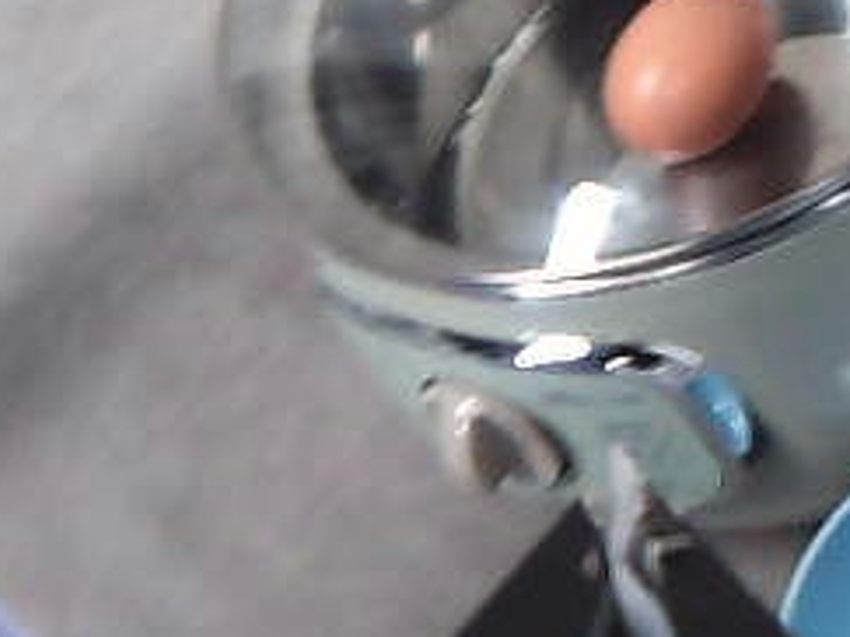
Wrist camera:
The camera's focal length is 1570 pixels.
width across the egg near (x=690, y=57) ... 2.1 inches.
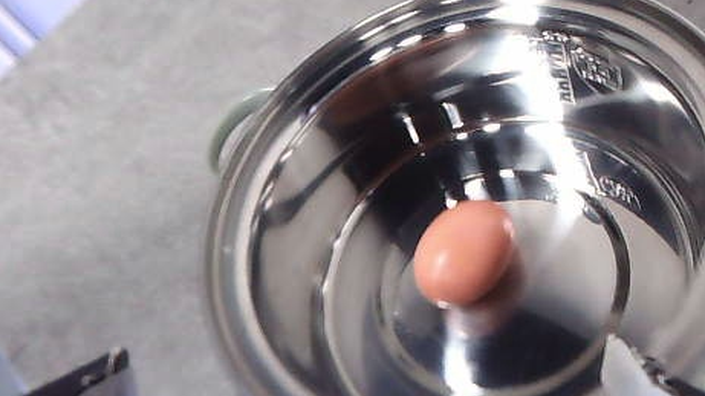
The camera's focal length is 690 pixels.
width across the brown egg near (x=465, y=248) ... 2.2 inches.
